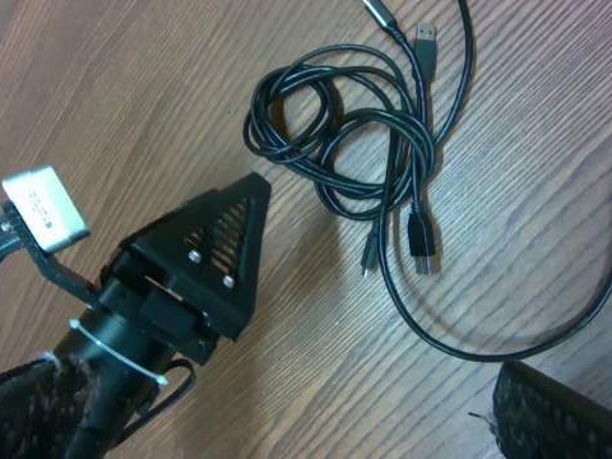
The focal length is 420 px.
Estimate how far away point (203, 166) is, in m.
0.367
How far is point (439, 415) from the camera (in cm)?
28.3
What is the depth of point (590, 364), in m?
0.248
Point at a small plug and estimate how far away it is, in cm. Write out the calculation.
Location: (420, 227)
Endpoints: (422, 213), (422, 273)
Apparent span = 273 - 213 = 60 px
Real span ≈ 4.2 cm
Depth = focal length * real span / apparent span = 420 * 4.2 / 60 = 29.4 cm
